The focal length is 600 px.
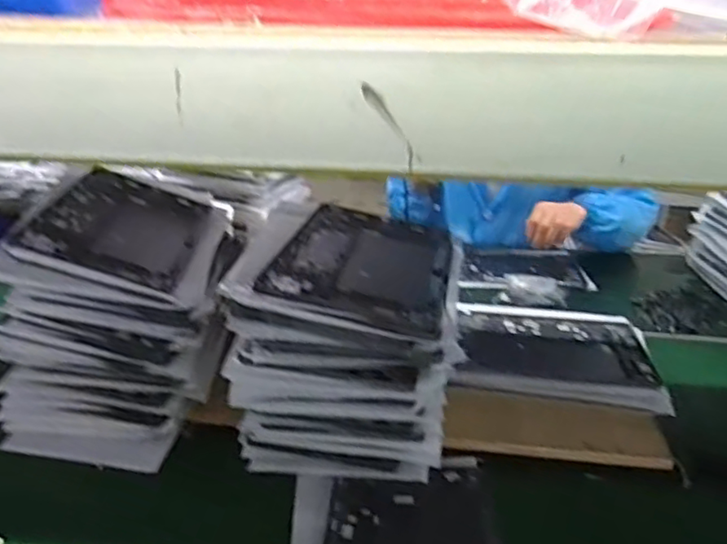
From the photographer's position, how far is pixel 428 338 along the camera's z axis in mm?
524

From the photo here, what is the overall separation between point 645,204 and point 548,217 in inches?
10.18

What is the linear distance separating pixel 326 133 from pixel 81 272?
1.517 ft

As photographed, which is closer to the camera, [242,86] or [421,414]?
[242,86]

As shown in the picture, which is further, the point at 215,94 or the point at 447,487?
the point at 447,487

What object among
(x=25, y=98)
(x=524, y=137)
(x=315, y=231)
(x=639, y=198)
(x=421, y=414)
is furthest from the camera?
(x=639, y=198)

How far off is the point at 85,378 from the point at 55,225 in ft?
0.574

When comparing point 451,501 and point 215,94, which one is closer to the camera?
point 215,94

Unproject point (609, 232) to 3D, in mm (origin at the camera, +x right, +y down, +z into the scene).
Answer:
(462, -74, 1130)

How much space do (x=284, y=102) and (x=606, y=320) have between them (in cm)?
76.2

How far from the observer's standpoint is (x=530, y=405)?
742mm

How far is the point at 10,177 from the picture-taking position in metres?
1.083

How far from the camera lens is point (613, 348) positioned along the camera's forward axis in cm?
81.3

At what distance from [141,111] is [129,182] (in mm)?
599

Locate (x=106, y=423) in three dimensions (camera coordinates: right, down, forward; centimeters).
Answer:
(-29.4, 17.4, 68.7)

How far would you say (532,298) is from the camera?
1.028 metres

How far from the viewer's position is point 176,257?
71.1cm

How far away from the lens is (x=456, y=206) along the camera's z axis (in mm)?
1321

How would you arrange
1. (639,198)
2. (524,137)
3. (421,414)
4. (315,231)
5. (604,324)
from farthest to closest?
(639,198)
(604,324)
(315,231)
(421,414)
(524,137)

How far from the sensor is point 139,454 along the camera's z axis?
0.685 metres

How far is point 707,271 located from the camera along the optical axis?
106.2 centimetres

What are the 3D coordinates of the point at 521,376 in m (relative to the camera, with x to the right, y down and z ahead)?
(0.198, 0.131, 0.753)

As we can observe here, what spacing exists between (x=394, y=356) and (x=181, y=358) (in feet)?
0.868
